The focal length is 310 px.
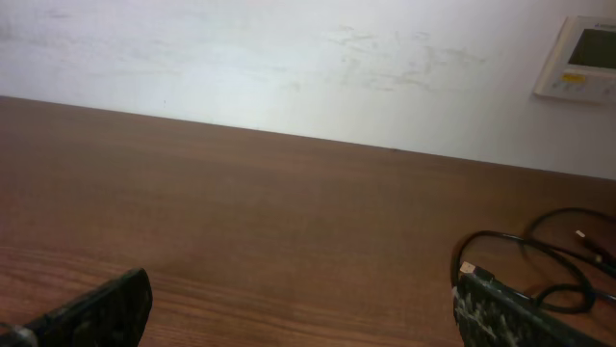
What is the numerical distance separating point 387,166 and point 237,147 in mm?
270

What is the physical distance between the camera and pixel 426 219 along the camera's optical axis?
42.9 cm

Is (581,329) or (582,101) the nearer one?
(581,329)

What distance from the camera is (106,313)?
0.07m

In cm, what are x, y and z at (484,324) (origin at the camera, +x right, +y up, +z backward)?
(4.6, -3.9, -8.0)

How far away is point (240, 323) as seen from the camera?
0.27 meters

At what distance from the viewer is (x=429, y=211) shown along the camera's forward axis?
1.463ft

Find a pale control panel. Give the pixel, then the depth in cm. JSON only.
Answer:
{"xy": [580, 58], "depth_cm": 50.3}

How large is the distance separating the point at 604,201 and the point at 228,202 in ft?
2.04

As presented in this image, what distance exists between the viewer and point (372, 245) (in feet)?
1.22

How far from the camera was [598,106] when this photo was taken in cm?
54.6

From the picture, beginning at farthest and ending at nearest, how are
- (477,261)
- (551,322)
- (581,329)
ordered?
(477,261)
(581,329)
(551,322)

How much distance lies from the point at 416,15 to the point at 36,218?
0.60 metres

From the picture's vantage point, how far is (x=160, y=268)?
1.018 feet

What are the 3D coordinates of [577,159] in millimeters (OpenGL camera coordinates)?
(523, 26, -595)

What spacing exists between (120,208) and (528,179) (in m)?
0.67

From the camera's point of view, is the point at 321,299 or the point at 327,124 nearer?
the point at 321,299

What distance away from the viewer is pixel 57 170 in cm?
44.0
